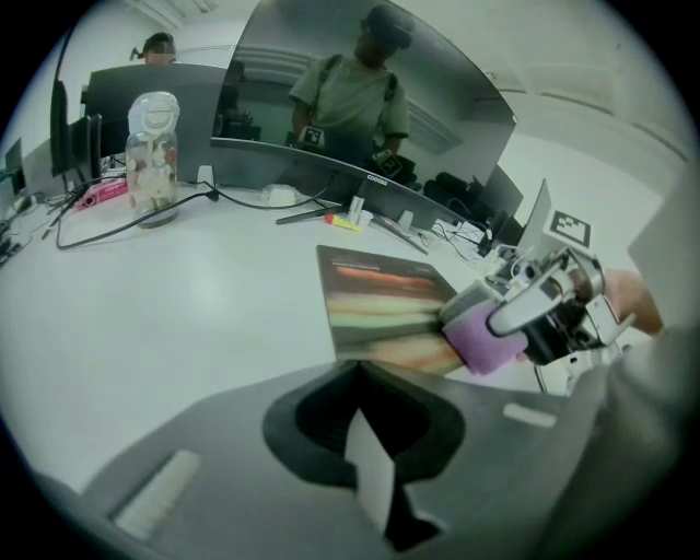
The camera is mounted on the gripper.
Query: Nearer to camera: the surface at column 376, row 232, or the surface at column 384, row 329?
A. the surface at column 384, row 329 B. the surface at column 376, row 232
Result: A.
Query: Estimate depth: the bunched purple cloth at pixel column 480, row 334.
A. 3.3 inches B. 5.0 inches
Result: B.
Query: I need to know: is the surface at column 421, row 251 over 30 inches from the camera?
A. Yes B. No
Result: B.
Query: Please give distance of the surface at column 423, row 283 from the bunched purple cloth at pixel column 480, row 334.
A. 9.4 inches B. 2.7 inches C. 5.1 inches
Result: C.
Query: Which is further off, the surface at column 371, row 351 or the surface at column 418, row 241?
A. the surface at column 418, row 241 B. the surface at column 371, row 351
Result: A.
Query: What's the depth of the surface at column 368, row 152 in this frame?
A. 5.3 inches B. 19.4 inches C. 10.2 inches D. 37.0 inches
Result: C.
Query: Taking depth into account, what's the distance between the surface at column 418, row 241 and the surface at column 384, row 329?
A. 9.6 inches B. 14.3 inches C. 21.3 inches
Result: B.
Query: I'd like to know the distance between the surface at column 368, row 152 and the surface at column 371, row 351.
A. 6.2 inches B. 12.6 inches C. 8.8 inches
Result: B.
